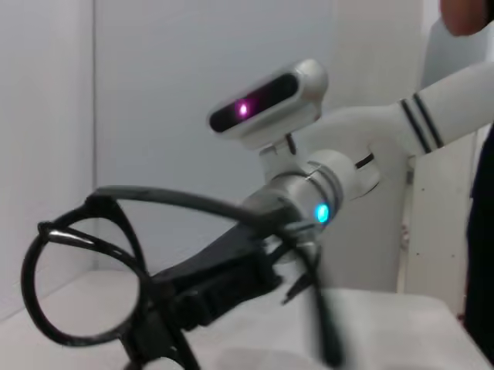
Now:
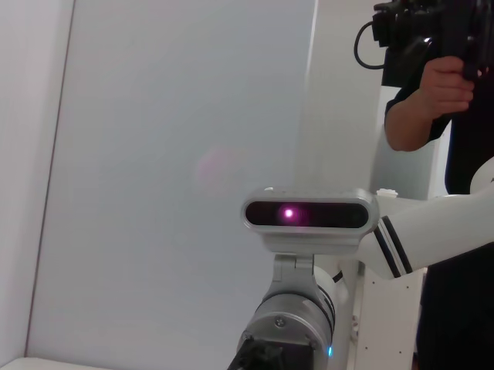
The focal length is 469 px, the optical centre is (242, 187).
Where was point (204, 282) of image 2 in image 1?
[248, 192]
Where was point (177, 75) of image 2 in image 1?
out of view
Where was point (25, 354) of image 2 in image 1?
[95, 268]
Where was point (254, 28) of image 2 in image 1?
out of view
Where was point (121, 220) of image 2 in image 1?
[164, 141]
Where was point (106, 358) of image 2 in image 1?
[166, 267]
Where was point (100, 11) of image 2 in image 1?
out of view
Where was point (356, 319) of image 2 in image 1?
[407, 227]
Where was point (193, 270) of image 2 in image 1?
[236, 182]
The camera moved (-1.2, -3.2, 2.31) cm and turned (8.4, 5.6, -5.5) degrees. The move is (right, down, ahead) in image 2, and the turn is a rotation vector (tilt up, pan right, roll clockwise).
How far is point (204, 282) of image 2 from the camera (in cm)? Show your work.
Same point in image 1: (248, 192)
Lens distortion: small
Without the rotation = (248, 192) rotated by (-8.4, -5.6, 5.5) degrees = (198, 260)
Disparity in y = 260 − 282 = -22 px
Pixels from centre = 260 − 187 = 73 px
Depth = (focal length × move down − pixels from centre × move ahead) ÷ disparity = (469 × (-3.2) − 73 × 2.31) ÷ (-22) = (-1500.8 − 168.63) ÷ (-22) = -1669.43 ÷ (-22) = 75.9 cm
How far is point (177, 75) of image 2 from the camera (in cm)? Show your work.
Same point in image 1: out of view, so can't triangulate
Depth ≈ 76.4 cm
